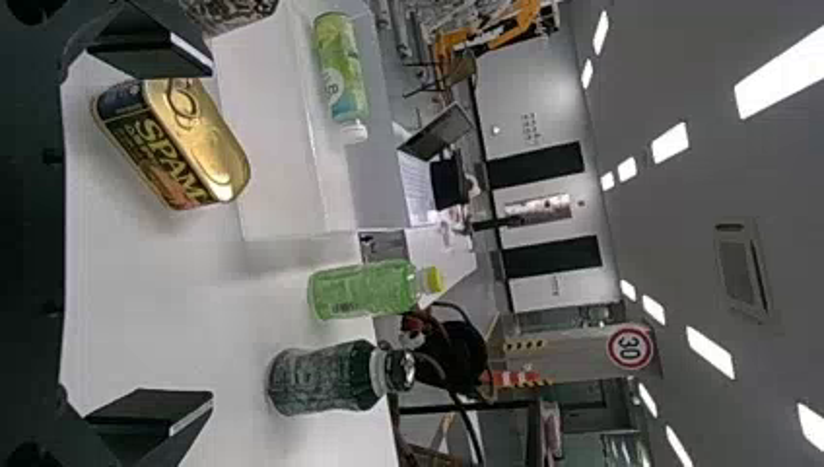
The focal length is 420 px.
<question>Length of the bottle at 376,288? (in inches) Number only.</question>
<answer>6.2</answer>
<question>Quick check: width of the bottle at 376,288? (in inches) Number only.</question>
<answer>2.3</answer>
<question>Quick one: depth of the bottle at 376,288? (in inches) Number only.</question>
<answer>18.8</answer>
